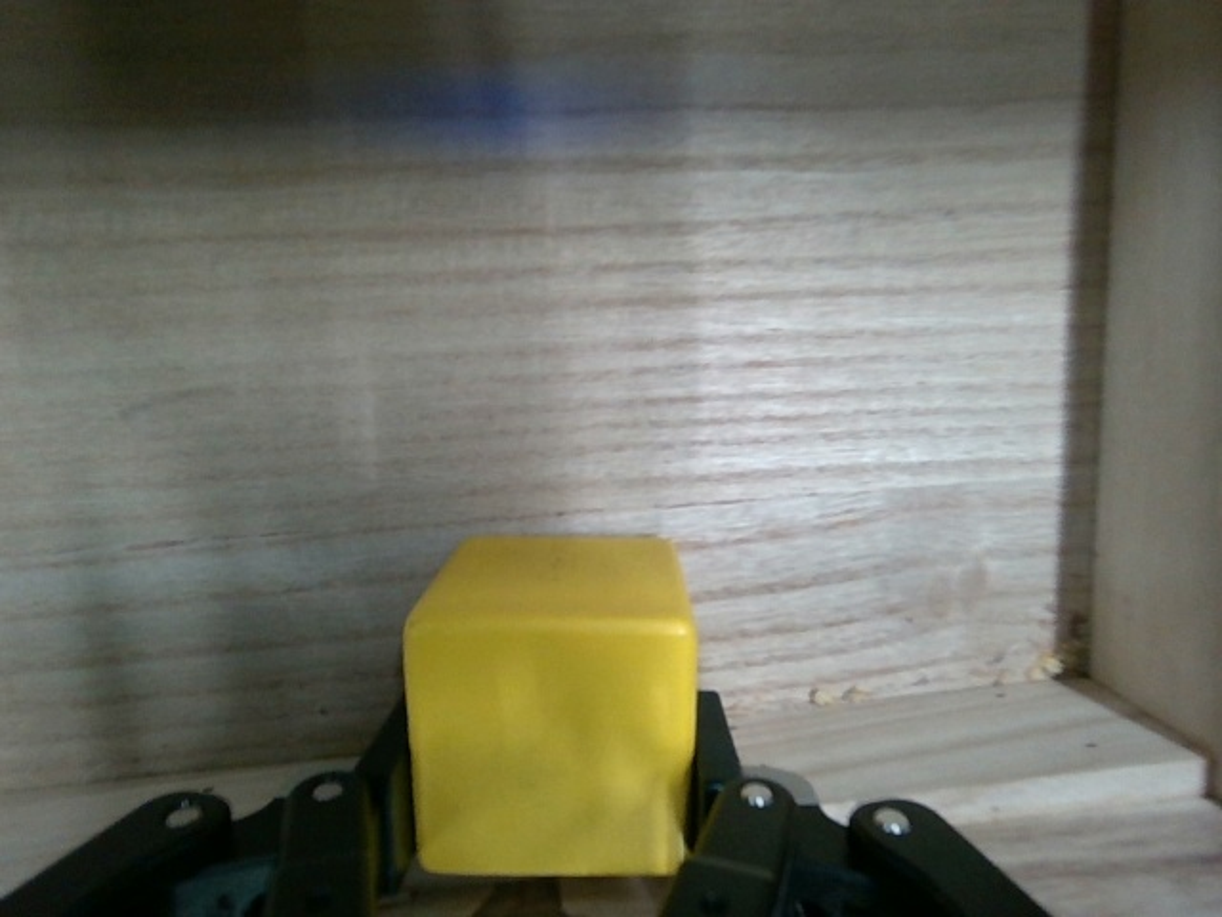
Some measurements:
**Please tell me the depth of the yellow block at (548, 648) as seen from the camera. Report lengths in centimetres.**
12.1 cm or so.

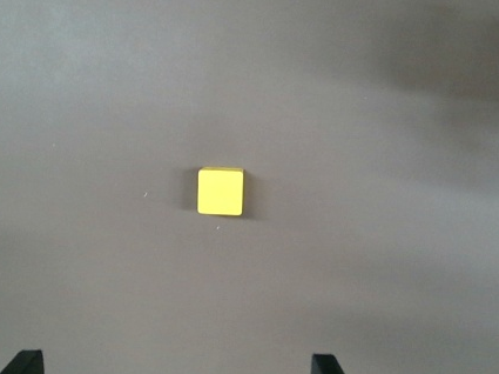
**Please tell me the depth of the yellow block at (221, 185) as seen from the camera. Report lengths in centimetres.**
50.9 cm or so.

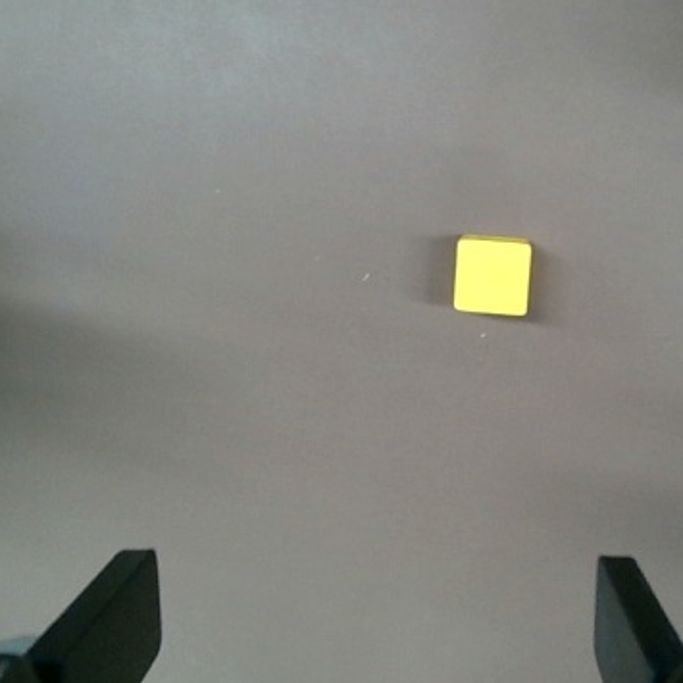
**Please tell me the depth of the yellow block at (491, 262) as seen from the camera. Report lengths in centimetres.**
50.7 cm or so.

